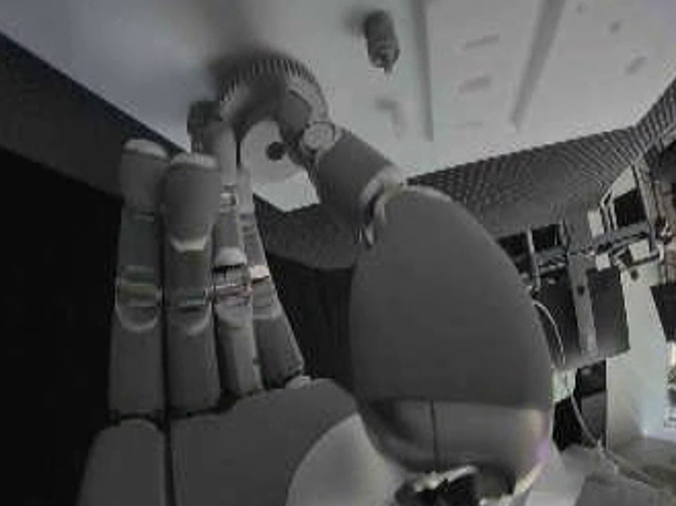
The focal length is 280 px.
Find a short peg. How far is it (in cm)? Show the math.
Location: (383, 40)
Opposite edges: (374, 11), (389, 72)
Apparent size = √((389 - 374)² + (72 - 11)²) = 63 px
Physical size ≈ 2.3 cm
Depth = focal length · physical size / apparent size = 280 · 2.3 / 63 = 10.2 cm
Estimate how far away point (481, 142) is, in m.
0.195
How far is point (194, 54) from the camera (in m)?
0.112
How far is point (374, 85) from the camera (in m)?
0.141
